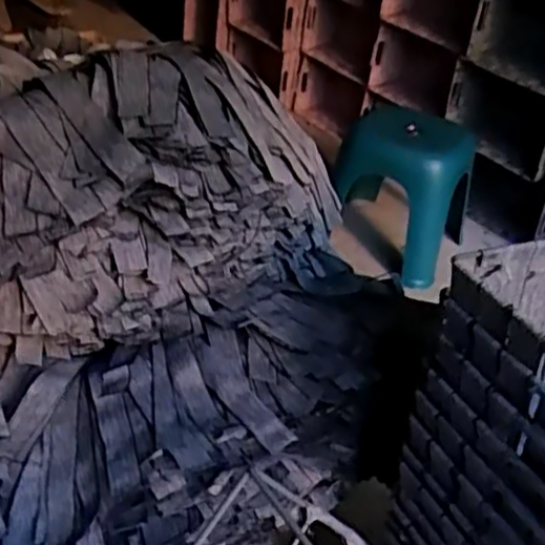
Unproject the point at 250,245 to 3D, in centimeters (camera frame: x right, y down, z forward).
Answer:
(-2.0, -2.5, 68.0)

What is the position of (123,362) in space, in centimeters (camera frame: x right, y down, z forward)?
(-13.4, 8.1, 66.1)

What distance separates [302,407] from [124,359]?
0.173 m

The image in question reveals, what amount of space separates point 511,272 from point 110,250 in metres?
0.314

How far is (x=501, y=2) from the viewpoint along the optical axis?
1.712 meters

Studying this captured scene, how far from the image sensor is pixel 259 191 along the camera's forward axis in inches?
26.21

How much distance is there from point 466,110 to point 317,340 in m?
1.365

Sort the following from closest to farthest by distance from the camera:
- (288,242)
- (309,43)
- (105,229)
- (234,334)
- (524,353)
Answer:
(524,353), (105,229), (234,334), (288,242), (309,43)

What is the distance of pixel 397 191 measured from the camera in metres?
1.865

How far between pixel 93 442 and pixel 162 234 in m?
0.181

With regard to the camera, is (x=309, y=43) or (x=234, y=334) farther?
(x=309, y=43)

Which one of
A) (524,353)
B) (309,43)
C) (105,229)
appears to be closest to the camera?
(524,353)

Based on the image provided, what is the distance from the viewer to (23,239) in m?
0.577

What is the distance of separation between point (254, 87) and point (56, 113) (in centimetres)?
26.5

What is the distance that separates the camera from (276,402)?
0.609 metres

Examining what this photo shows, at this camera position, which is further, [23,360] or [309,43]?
[309,43]

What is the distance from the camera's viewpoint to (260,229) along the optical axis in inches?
26.66

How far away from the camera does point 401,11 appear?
6.642 ft

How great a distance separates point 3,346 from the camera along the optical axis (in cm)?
68.4

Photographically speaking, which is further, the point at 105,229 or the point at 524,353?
the point at 105,229

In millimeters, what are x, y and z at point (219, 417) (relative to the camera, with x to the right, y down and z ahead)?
(-44, 120, 608)

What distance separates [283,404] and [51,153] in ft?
0.924

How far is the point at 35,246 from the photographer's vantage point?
1.929ft
